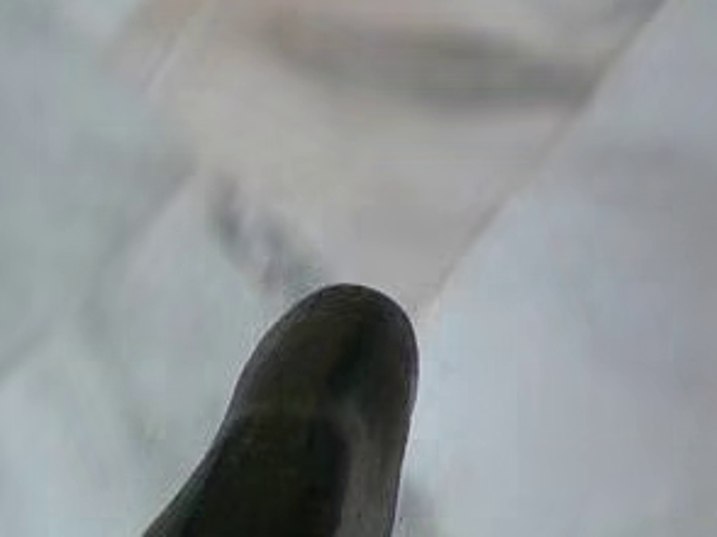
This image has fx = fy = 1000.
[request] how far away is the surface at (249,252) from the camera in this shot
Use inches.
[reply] 28.4 inches
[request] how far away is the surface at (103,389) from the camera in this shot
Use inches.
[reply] 28.5 inches
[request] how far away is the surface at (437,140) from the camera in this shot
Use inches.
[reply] 27.9 inches
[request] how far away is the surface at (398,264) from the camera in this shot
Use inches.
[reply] 27.0 inches
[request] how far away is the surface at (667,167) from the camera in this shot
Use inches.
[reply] 26.0 inches
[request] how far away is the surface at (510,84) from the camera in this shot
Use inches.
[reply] 28.0 inches
